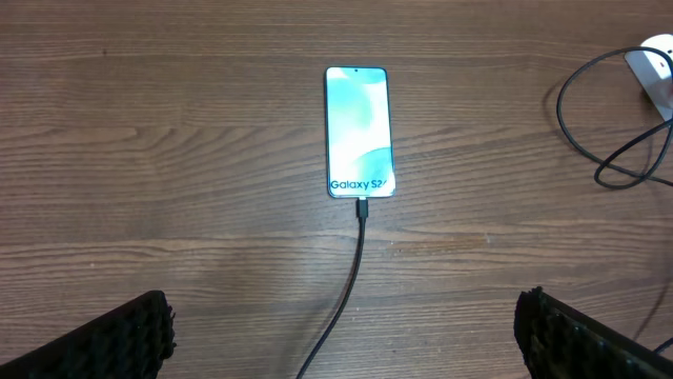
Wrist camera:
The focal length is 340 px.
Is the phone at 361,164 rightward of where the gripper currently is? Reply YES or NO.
YES
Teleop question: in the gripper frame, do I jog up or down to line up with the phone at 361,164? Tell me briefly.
Shift down.
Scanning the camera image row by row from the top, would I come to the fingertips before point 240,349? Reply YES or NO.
YES.
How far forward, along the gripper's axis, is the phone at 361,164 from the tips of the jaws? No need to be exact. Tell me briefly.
Still 0.29 meters.
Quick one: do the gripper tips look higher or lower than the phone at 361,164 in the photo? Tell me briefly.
In the photo, the gripper tips appear lower than the phone at 361,164.
